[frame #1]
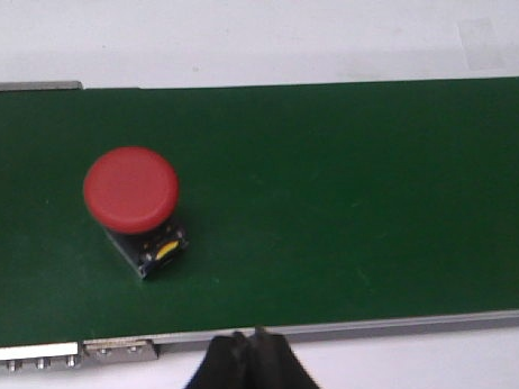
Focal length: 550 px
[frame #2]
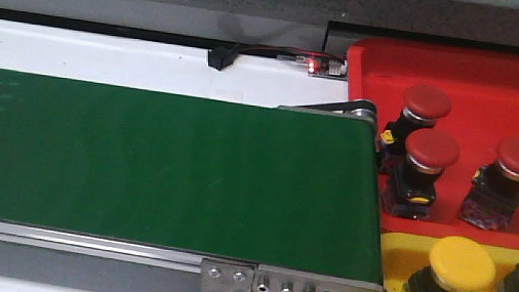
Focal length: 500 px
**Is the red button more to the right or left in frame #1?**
left

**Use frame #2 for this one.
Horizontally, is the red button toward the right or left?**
right

